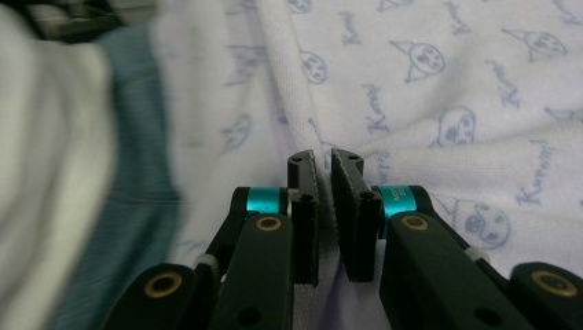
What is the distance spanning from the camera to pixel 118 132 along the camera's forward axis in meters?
0.25

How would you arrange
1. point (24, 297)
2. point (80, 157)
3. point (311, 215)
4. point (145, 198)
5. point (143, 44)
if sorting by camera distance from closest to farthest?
point (311, 215) → point (24, 297) → point (80, 157) → point (145, 198) → point (143, 44)

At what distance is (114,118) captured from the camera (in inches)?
9.62

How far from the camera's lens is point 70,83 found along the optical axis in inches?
9.12

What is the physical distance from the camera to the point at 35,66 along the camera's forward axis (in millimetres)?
202

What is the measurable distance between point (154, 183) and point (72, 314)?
10.4cm

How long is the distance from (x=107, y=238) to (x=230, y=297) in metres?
0.19

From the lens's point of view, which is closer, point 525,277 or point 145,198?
point 525,277

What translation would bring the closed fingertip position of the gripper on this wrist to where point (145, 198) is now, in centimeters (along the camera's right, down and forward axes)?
(-12.3, 2.0, 12.1)

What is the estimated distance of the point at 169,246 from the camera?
0.736 ft

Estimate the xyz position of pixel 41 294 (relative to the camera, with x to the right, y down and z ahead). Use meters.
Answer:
(-0.139, 0.073, 0.166)

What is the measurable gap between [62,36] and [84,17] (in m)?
0.13

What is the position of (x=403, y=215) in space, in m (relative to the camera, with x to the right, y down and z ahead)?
(0.027, 0.012, 0.072)

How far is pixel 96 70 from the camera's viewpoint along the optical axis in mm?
266

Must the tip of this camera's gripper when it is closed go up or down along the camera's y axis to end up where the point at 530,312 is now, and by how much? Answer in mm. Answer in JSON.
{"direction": "down", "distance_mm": 19}

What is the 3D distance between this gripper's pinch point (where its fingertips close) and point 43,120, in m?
0.19

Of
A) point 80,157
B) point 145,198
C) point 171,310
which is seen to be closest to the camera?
point 171,310

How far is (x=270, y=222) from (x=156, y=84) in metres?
0.26

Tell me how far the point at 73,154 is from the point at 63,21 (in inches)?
41.75

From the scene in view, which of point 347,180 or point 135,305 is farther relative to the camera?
point 347,180

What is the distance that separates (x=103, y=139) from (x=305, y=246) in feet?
0.65

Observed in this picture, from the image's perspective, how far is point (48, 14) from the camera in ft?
3.44

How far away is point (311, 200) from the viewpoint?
0.08 m

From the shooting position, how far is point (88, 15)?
3.214 feet

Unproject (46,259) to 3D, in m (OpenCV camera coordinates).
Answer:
(-0.143, 0.055, 0.173)

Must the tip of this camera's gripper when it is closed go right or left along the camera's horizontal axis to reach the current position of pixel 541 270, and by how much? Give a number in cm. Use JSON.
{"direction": "right", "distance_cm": 3.8}

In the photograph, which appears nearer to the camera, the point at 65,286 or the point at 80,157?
the point at 65,286
